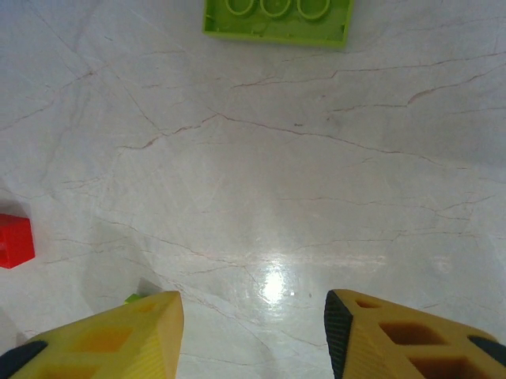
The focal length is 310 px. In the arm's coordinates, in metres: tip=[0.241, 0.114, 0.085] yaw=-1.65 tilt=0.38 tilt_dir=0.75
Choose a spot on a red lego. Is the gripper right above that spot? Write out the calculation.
Red lego: pixel (14, 241)
Where the gripper would land: (294, 228)
Offset right in the image ~ -0.194 m
Offset up in the image ~ -0.023 m
Image right, in the arm's axes = (cos(yaw), sin(yaw)) = (cos(-1.65), sin(-1.65)) = (-0.079, -0.997)
Image up, in the arm's axes = (-sin(yaw), cos(yaw)) = (0.997, -0.079)
Move = offset right * image right + offset up * image up = -0.194 * (-0.079, -0.997) + (-0.023) * (0.997, -0.079) = (-0.008, 0.195) m
New position = tip + move = (0.241, 0.114) + (-0.008, 0.195) = (0.233, 0.309) m
Length of the move = sqrt((-0.008)**2 + 0.195**2) = 0.195 m
Lined up (within 0.02 m)? 0.195 >= 0.02, so no
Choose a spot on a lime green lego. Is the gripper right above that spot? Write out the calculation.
Lime green lego: pixel (275, 20)
Where the gripper would land: (294, 228)
Offset right in the image ~ -0.008 m
Offset up in the image ~ 0.099 m
Image right, in the arm's axes = (cos(yaw), sin(yaw)) = (cos(-1.65), sin(-1.65)) = (-0.079, -0.997)
Image up, in the arm's axes = (-sin(yaw), cos(yaw)) = (0.997, -0.079)
Move = offset right * image right + offset up * image up = -0.008 * (-0.079, -0.997) + 0.099 * (0.997, -0.079) = (0.099, 0.000) m
New position = tip + move = (0.241, 0.114) + (0.099, 0.000) = (0.340, 0.114) m
Length of the move = sqrt(0.099**2 + 0.000**2) = 0.099 m
Lined up (within 0.02 m)? 0.099 >= 0.02, so no
